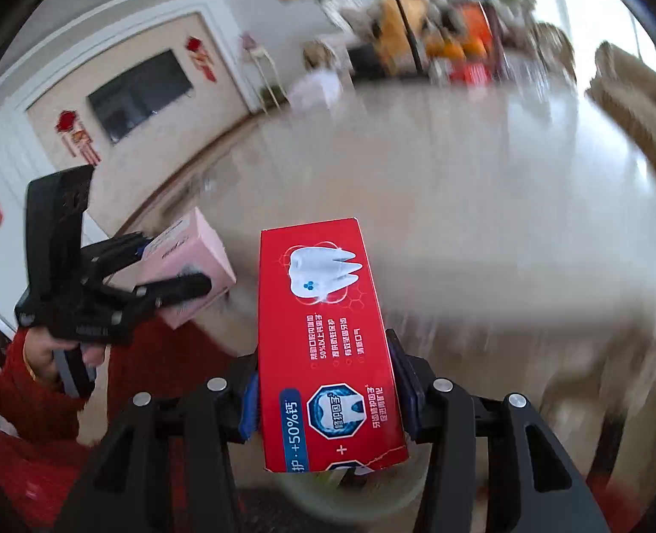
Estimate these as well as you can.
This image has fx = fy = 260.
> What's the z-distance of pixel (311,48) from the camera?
~49.0 in
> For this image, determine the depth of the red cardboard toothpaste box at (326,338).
~3.4 in
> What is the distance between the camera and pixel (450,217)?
~7.2 in
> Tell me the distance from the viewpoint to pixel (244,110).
~120.2 in
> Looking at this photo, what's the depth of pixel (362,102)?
~18.0 in
